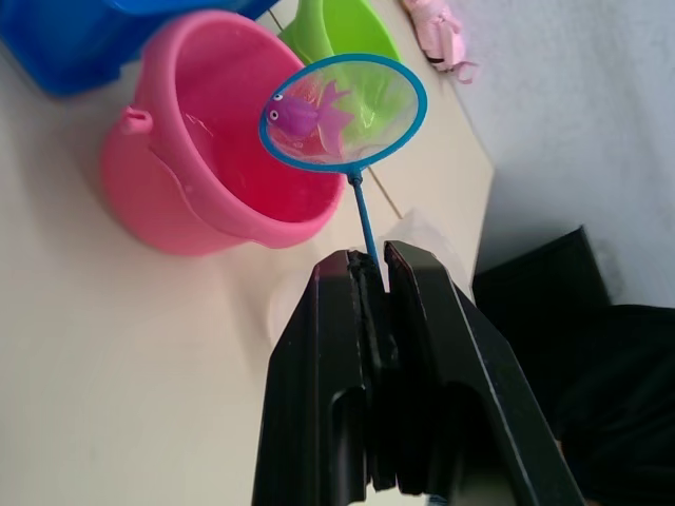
Q1. I'd like to know the distance between the surface at (415, 18) and the surface at (458, 74). I need it in metres. Digits only.
A1. 0.131

Q2. From the camera's viewpoint, is the surface at (37, 58) closer in than the surface at (458, 74)?
A2. yes

Q3. Give me the depth of the surface at (190, 39). I need it in metres. Digits only.
A3. 0.182

Q4. Estimate depth: the surface at (165, 186). I need it in metres. Digits only.
A4. 0.176

Q5. Please give distance of the surface at (165, 186) from the surface at (612, 63). I need it in metres. Digits only.
A5. 0.723

